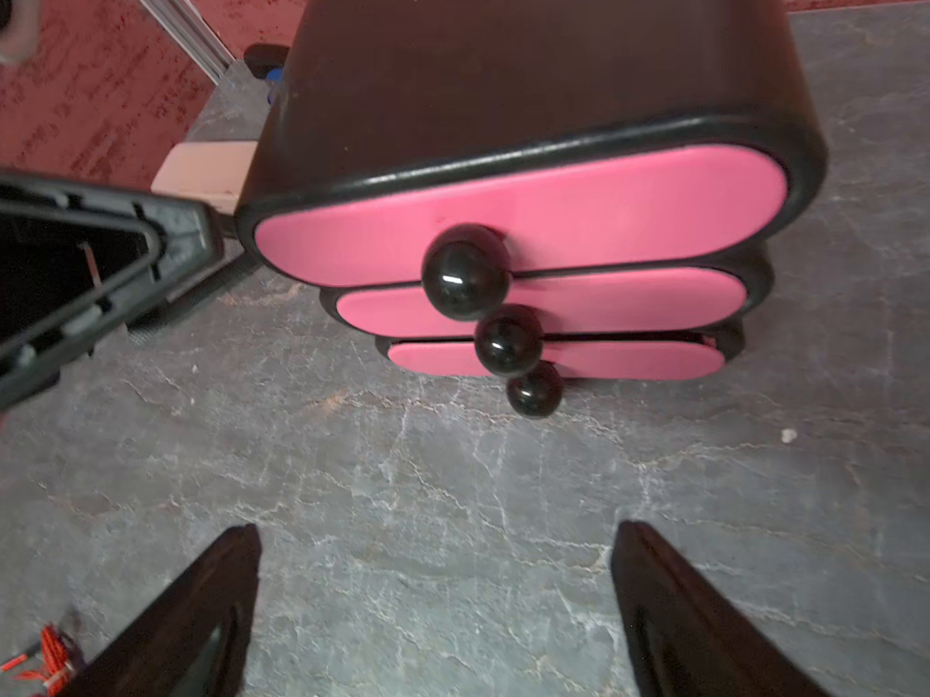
1. my fingertips and the top knob @ (465, 273), less than 0.033m apart?
No
2. How far is the drawer @ (526, 36) from the end of the gripper fingers, in m? Leave out the unit.
0.136
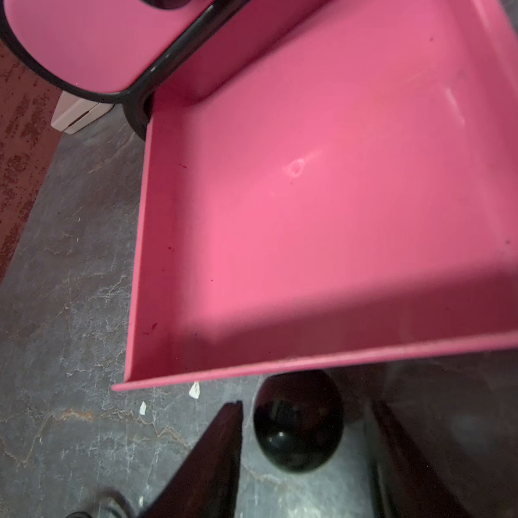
3. my fingertips and the bottom drawer @ (338, 202), less than 0.15m apart?
Yes
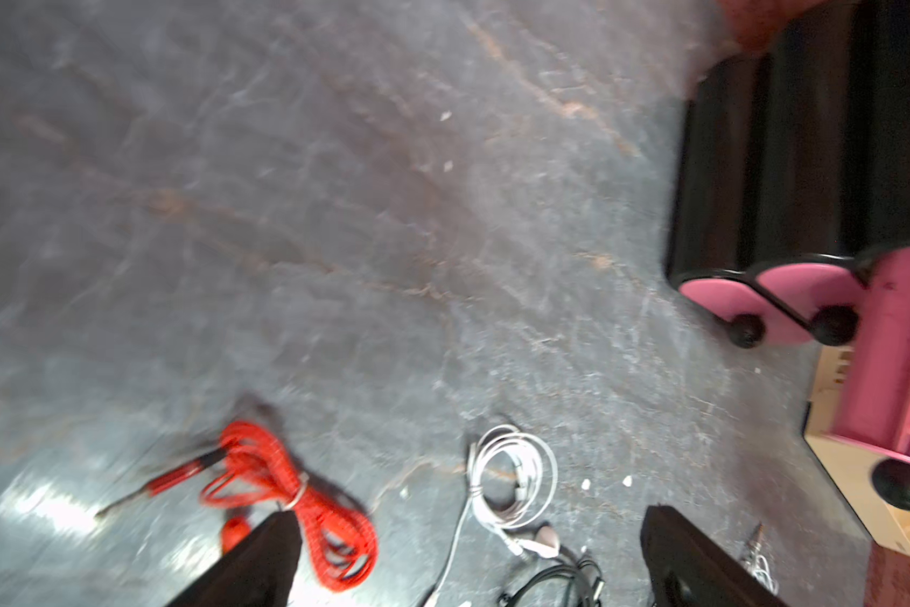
4. my fingertips and the white coil @ (524, 482), less than 0.4m apart?
Yes
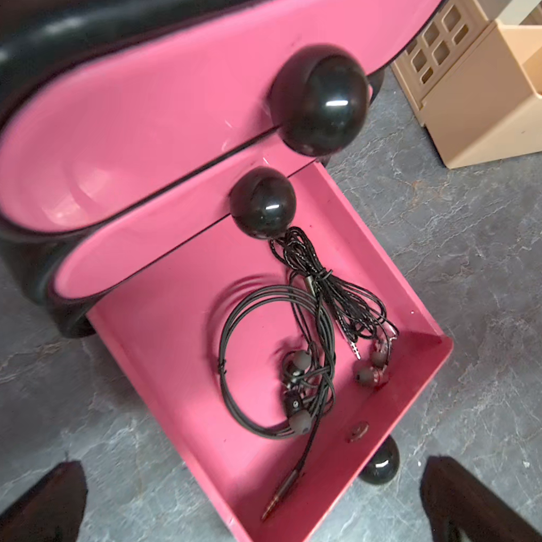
5. my fingertips and the open bottom drawer @ (168, 355), less than 0.05m apart?
No
